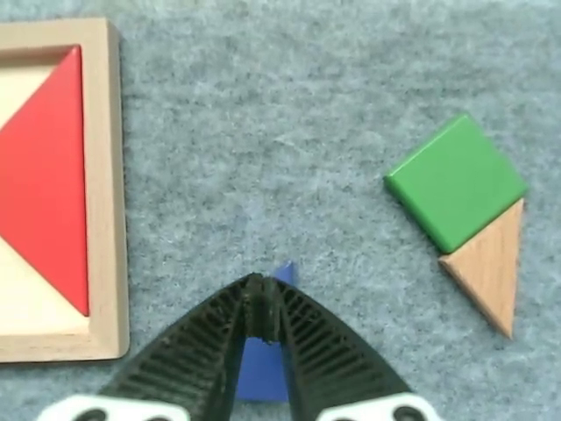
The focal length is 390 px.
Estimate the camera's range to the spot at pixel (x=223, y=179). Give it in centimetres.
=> 14.5 cm.
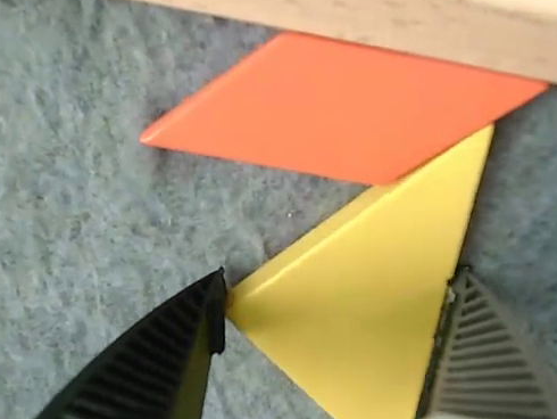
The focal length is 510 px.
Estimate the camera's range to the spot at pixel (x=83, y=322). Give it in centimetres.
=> 12.7 cm.
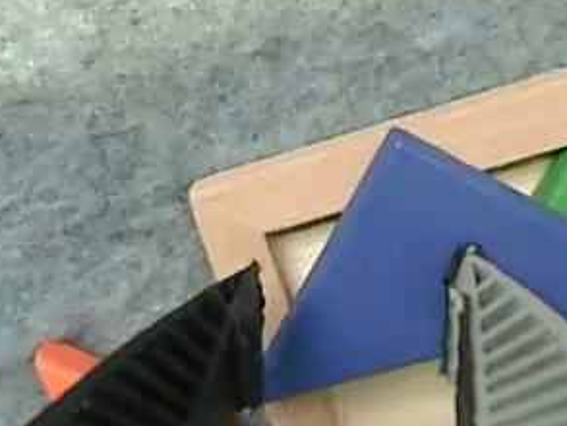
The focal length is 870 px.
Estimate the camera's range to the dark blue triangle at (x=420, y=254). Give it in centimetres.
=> 12.8 cm.
